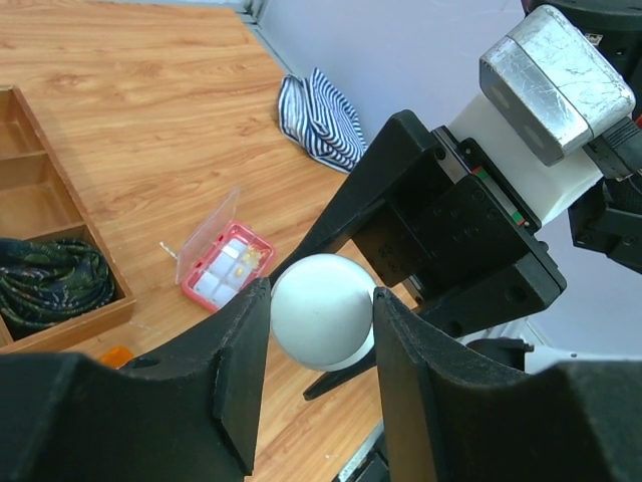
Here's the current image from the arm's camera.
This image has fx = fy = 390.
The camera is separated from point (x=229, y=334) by 9.3 cm.
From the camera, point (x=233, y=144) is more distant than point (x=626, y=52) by 39.5 cm.
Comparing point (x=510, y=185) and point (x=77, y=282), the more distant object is point (x=77, y=282).
